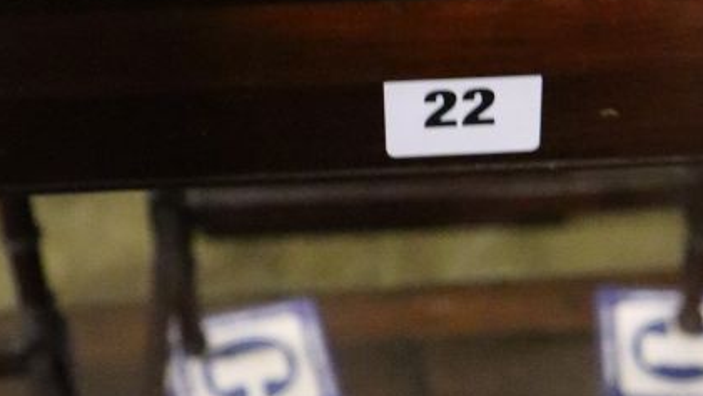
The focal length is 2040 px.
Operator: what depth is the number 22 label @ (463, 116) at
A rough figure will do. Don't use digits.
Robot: four hundred ninety millimetres
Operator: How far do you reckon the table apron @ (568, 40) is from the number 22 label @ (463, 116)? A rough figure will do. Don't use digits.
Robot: thirty-three millimetres
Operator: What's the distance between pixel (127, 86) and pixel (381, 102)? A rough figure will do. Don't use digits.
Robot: sixty millimetres
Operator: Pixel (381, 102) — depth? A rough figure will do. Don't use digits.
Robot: four hundred eighty-nine millimetres
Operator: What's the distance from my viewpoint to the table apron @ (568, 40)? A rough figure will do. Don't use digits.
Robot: four hundred seventy-eight millimetres
